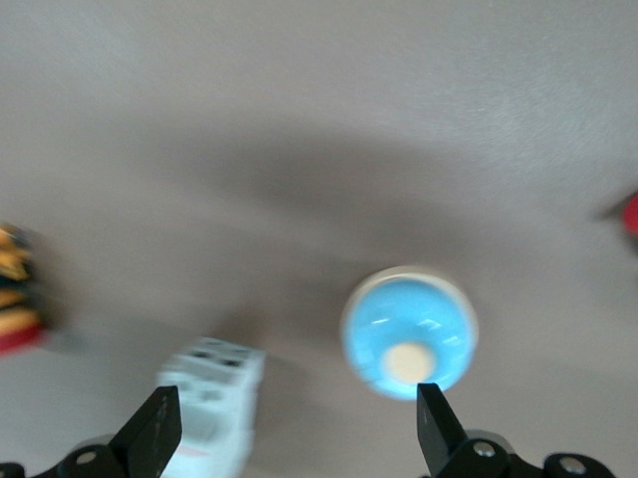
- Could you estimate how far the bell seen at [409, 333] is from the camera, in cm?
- Somewhere near 17.5 centimeters.
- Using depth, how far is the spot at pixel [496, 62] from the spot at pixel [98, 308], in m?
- I'd say 0.257 meters.
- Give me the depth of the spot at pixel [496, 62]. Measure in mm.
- Looks like 175 millimeters.
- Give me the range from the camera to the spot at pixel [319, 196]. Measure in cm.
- The depth is 20.5 centimeters.
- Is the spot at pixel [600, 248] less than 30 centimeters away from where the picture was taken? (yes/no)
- Yes
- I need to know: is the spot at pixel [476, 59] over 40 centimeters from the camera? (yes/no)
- No
